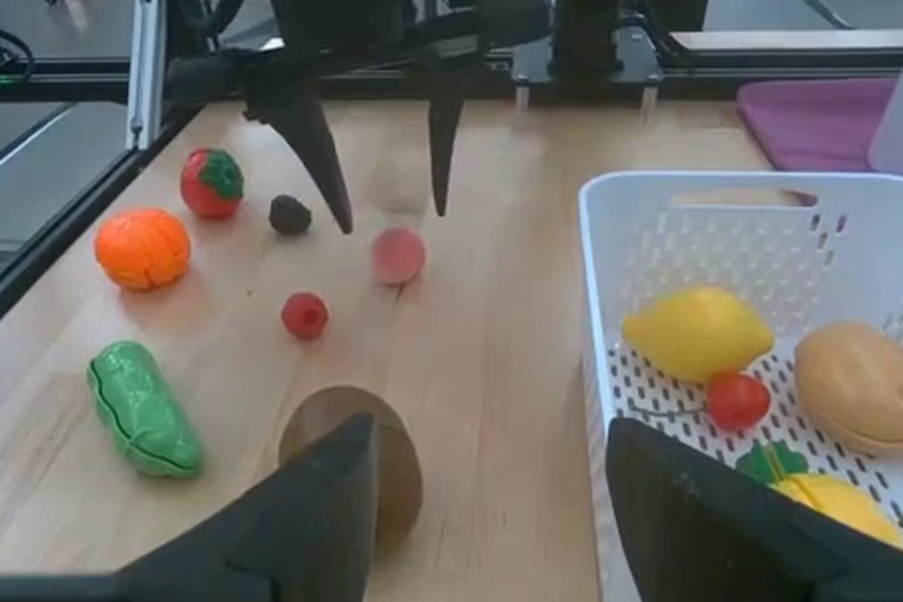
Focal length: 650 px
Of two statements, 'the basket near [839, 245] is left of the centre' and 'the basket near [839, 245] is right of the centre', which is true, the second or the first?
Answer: the second
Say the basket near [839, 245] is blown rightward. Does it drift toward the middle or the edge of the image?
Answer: the edge
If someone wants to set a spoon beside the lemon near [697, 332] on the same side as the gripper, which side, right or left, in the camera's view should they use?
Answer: left
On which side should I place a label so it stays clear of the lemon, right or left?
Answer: left
